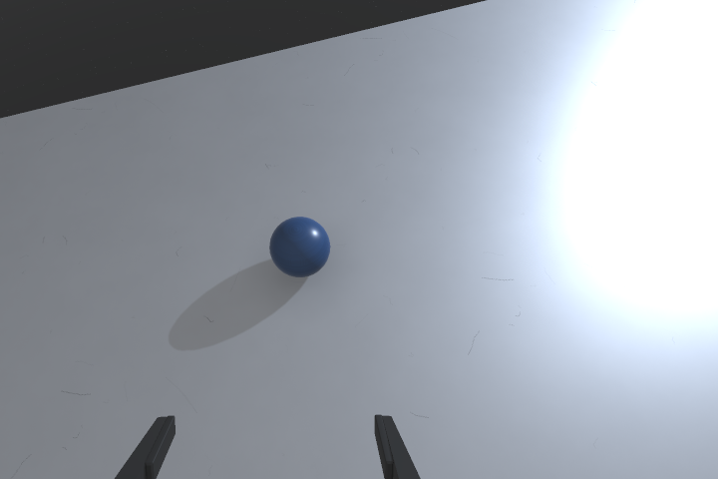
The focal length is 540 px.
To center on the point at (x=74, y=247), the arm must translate left.
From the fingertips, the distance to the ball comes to 275 millimetres.
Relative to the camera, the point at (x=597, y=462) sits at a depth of 364 millimetres.
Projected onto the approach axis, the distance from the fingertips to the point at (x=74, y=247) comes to 361 millimetres.
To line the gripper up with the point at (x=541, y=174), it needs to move 231 millimetres to the right.
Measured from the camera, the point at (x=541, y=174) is 510 millimetres away.
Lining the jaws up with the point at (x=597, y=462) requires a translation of 205 millimetres to the right and 134 millimetres down.
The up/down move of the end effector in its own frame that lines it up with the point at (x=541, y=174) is 44 millimetres up.
